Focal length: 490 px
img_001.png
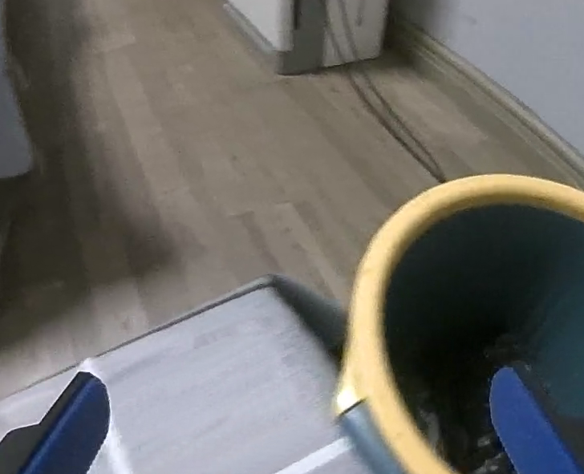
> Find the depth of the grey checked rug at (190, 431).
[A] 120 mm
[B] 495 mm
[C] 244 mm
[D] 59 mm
[C] 244 mm
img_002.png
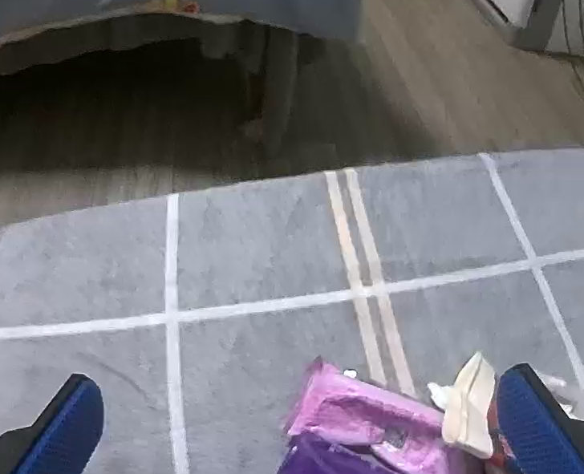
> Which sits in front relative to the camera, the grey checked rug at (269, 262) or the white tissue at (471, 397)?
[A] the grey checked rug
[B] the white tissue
[B] the white tissue
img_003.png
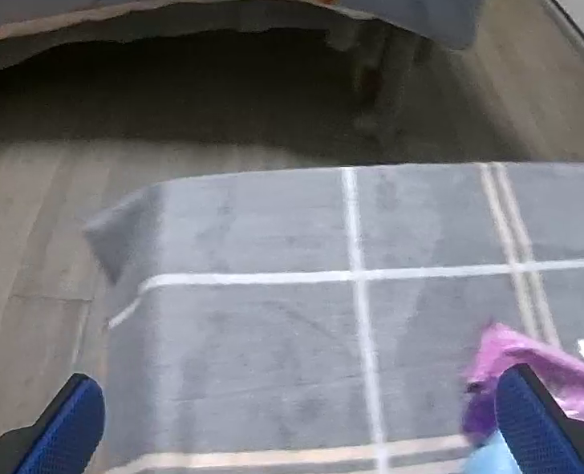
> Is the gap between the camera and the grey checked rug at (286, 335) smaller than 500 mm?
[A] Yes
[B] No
[A] Yes
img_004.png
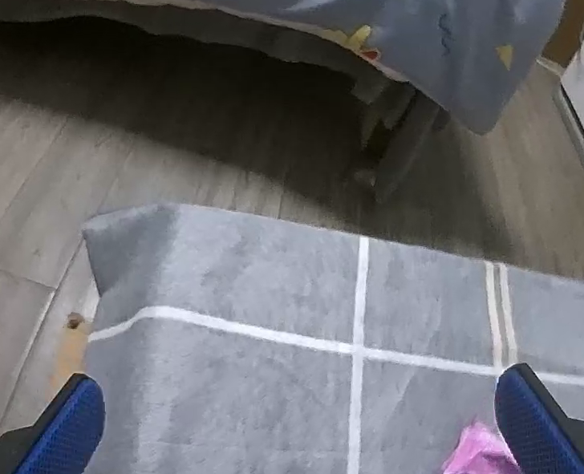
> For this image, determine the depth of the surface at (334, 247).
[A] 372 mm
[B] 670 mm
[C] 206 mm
[A] 372 mm
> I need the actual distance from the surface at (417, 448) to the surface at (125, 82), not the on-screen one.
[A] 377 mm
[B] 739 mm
[B] 739 mm
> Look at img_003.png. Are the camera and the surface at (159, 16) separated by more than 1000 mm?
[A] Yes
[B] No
[B] No
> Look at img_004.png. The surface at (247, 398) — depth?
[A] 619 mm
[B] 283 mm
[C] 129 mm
[B] 283 mm
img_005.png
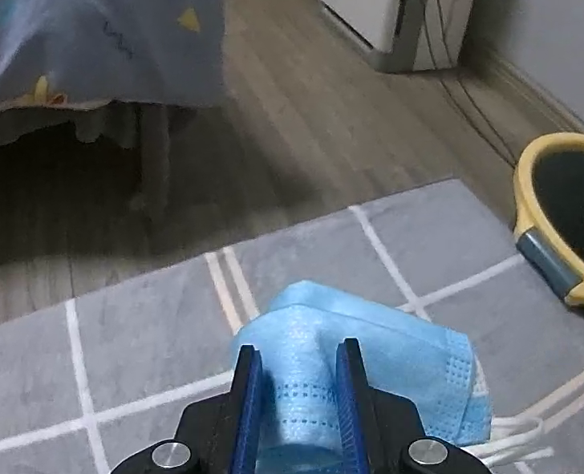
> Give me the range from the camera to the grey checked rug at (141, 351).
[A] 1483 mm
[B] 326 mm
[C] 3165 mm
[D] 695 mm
[B] 326 mm
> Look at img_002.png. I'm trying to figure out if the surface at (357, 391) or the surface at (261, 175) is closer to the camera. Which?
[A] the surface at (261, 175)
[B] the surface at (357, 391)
[B] the surface at (357, 391)
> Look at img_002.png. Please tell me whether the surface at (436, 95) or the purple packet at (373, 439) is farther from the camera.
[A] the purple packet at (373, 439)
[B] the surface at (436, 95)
[B] the surface at (436, 95)
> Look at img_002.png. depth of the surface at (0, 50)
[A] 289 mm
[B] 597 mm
[B] 597 mm
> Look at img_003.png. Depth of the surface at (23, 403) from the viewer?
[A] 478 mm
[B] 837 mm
[A] 478 mm
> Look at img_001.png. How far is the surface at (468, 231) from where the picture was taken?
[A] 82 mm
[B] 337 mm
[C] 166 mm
[B] 337 mm
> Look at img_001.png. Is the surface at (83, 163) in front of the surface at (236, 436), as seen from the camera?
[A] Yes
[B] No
[B] No
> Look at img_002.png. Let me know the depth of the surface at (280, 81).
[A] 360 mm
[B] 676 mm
[B] 676 mm
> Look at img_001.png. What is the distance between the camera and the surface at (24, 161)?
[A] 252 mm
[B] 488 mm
[B] 488 mm
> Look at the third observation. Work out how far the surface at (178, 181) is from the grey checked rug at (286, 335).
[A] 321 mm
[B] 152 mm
[B] 152 mm
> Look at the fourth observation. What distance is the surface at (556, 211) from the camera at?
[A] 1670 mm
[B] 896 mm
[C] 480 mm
[B] 896 mm
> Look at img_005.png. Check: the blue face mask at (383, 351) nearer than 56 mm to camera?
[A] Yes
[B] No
[B] No
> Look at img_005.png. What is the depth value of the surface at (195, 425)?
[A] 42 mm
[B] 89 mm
[B] 89 mm
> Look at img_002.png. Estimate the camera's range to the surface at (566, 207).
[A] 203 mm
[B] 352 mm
[B] 352 mm
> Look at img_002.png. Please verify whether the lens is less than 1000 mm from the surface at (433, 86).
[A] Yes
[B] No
[A] Yes
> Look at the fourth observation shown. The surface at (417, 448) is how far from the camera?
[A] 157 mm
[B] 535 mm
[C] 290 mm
[C] 290 mm
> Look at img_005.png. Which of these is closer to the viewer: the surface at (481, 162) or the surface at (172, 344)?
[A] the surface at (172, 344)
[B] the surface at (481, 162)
[A] the surface at (172, 344)
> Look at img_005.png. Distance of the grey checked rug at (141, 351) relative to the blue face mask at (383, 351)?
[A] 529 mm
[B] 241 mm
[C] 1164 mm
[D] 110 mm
[B] 241 mm
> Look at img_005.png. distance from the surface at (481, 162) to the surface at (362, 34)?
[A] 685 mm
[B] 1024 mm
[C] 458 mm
[C] 458 mm
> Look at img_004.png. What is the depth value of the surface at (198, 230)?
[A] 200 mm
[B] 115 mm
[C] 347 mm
[C] 347 mm
